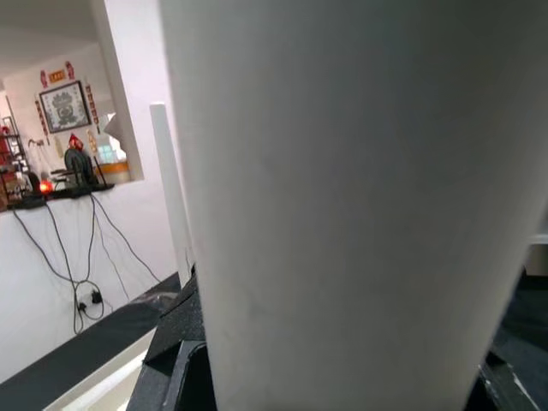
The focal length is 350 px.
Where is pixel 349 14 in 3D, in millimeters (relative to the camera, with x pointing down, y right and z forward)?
(-20, 8, 36)

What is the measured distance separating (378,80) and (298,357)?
1.67 inches

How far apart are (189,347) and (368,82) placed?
56 millimetres

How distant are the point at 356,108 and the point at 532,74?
2.0 centimetres

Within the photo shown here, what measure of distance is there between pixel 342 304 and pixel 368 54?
33 millimetres

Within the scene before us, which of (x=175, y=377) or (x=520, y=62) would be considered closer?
(x=520, y=62)

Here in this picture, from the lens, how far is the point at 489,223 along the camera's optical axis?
0.151 feet

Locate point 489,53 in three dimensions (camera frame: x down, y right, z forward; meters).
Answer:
(-0.016, 0.023, 0.037)

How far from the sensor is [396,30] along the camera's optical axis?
0.04 meters

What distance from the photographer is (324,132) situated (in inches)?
1.62

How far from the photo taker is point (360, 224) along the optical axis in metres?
0.04

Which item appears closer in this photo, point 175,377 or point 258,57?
point 258,57

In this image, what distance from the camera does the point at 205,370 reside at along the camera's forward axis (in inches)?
2.63

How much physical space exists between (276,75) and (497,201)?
0.03 m

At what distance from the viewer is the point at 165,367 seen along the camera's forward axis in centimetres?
6.4

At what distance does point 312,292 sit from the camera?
0.05 meters

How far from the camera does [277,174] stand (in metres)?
0.04

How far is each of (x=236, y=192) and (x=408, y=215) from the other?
0.075 ft

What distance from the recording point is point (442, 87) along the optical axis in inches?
1.50

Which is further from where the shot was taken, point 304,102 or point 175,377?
point 175,377

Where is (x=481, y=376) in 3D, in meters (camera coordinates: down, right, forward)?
(0.032, 0.038, 0.063)
